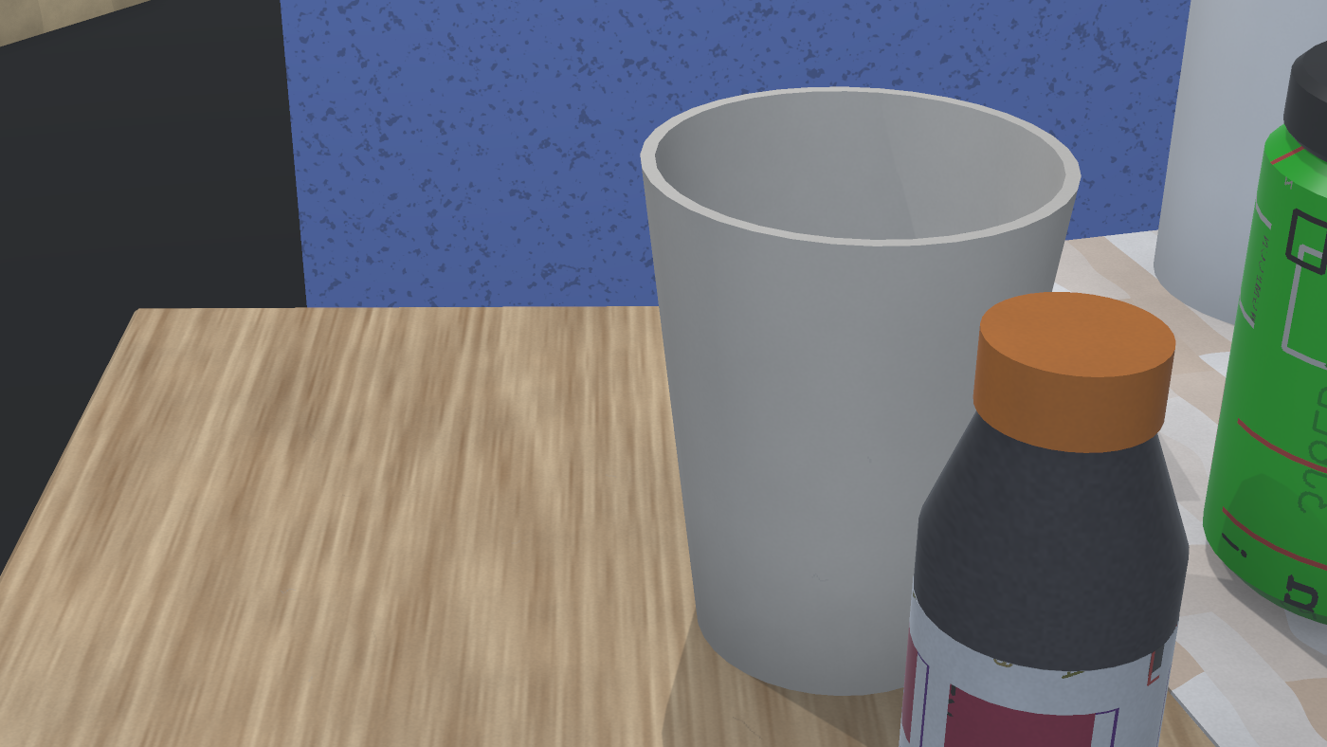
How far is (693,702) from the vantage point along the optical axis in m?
0.403

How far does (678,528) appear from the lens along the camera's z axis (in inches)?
18.30

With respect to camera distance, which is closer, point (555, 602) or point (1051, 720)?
point (1051, 720)

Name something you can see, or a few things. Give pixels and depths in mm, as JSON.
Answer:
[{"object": "bottle", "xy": [1051, 539], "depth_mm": 289}]

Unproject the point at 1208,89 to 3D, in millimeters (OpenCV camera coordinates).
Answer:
(160, -84, 552)

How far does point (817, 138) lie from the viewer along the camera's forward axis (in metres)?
0.421

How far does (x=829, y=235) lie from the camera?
43.0 cm

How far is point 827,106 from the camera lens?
1.374 feet

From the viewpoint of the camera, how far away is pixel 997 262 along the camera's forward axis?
0.351 meters

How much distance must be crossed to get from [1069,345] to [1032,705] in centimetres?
5.8

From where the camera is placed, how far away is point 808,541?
0.383 metres

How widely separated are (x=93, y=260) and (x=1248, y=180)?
2.086m

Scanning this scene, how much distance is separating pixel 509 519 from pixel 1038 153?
162 mm

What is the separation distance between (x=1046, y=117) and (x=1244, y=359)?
0.529 m

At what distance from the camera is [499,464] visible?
0.491 m

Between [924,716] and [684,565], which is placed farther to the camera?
[684,565]

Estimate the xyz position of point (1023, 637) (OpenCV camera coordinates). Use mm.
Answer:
(56, 41, 294)

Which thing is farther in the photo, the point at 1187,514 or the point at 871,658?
the point at 1187,514
